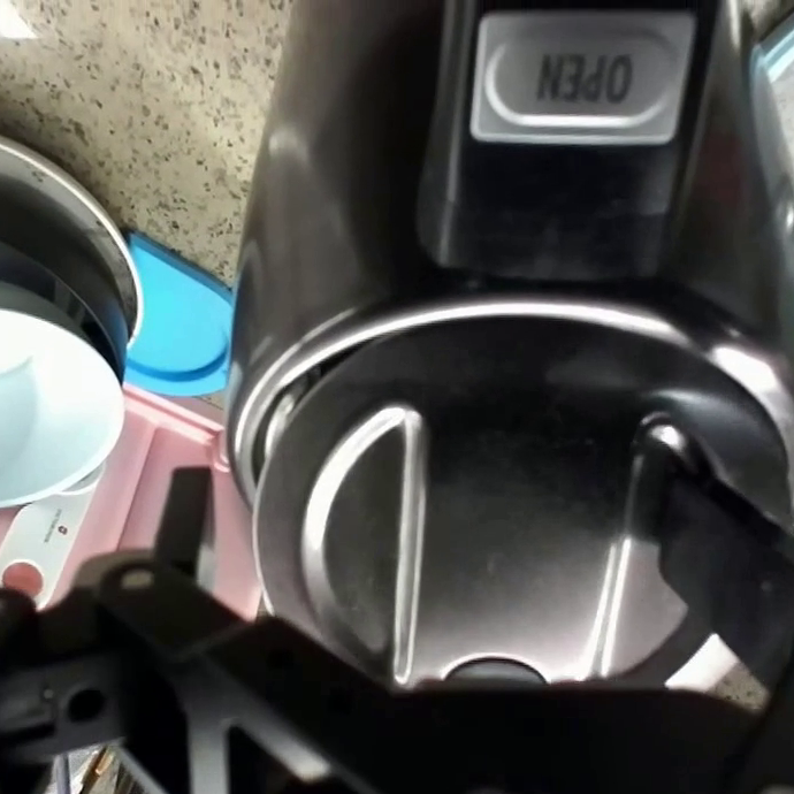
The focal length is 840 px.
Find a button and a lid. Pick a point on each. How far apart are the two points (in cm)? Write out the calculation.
Button: at (583, 70), depth ≈ 13.4 cm
Lid: at (178, 349), depth ≈ 51.1 cm
Offset in the image plane ≈ 11.5 cm
Depth offset = 51.1 − 13.4 = 37.7 cm
Straight-line distance = √(offset in the image plane² + depth offset²) = √(11.5² + 37.7²) = 39.4 cm
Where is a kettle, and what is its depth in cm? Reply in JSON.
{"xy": [527, 318], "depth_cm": 15.2}
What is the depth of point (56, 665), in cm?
10.9
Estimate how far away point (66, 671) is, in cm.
11.0
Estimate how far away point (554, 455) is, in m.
0.16
